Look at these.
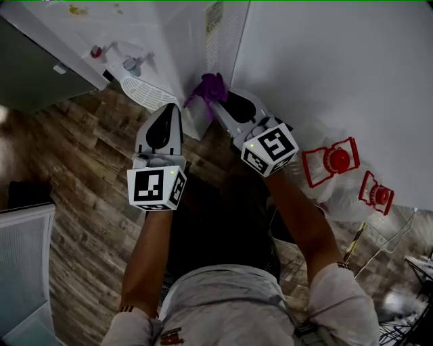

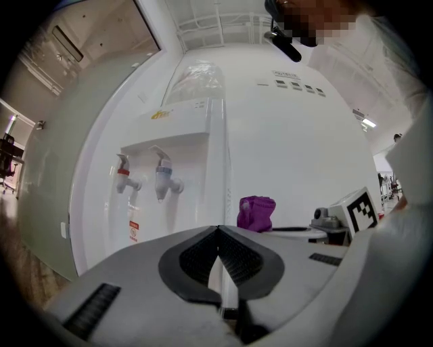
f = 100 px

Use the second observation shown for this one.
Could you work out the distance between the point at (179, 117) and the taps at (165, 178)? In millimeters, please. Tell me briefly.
roughly 133 millimeters
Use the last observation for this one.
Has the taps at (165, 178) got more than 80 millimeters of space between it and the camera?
yes
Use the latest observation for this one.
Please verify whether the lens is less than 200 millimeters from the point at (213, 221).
yes
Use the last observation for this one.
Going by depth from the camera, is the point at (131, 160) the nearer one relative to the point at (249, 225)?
no
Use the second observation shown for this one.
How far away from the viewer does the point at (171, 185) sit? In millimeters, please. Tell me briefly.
Approximately 166 millimeters.
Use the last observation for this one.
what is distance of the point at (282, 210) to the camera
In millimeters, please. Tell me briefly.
Around 383 millimeters.
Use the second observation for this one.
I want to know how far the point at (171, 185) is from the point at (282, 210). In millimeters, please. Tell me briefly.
Roughly 441 millimeters in a straight line.
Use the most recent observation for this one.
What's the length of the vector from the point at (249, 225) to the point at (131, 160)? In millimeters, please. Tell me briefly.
Approximately 318 millimeters.
